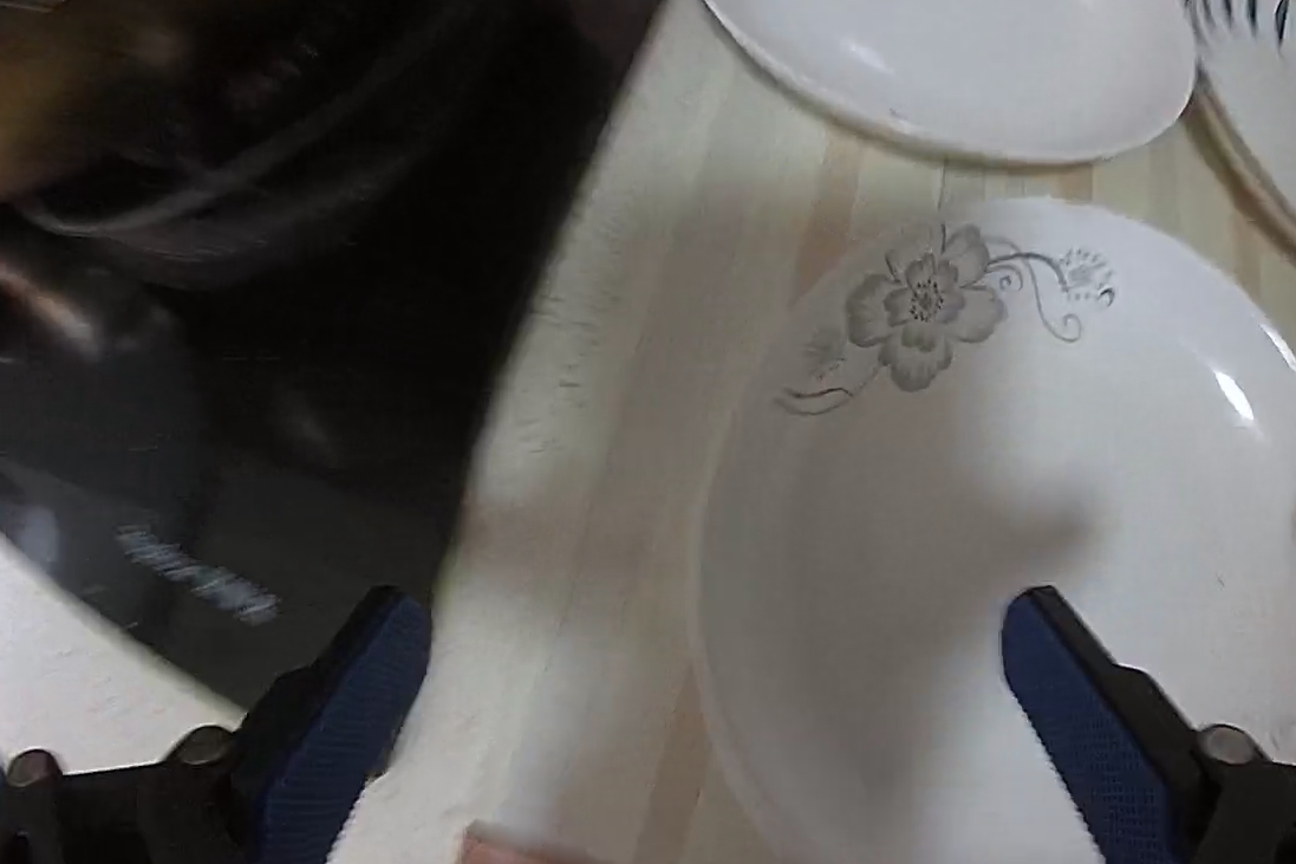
How broad is the grey flower at pixel column 931, row 300? Roughly is fine.
roughly 0.03 metres
What depth does the camera see the black cooktop at pixel column 216, row 466 at? Roughly is fine.
roughly 0.18 metres
What depth does the camera see the grey flower at pixel column 931, row 300 at? Roughly is fine.
roughly 0.20 metres
